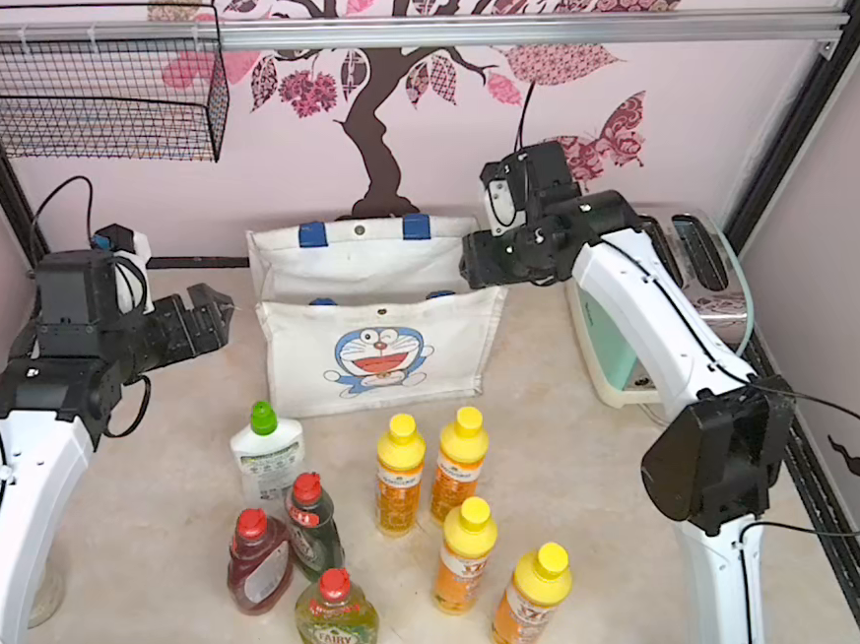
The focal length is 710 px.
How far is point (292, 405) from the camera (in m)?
1.04
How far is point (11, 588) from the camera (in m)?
0.44
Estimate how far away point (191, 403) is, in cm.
106.0
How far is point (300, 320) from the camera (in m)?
0.88
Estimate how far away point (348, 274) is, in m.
1.01
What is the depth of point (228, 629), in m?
0.85
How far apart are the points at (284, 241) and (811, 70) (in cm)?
78.3
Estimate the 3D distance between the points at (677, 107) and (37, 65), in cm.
92.8
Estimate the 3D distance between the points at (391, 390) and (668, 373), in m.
0.50
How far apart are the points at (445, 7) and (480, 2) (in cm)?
4.7
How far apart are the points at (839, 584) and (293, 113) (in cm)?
96.2
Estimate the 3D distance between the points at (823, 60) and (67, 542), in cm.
120.4
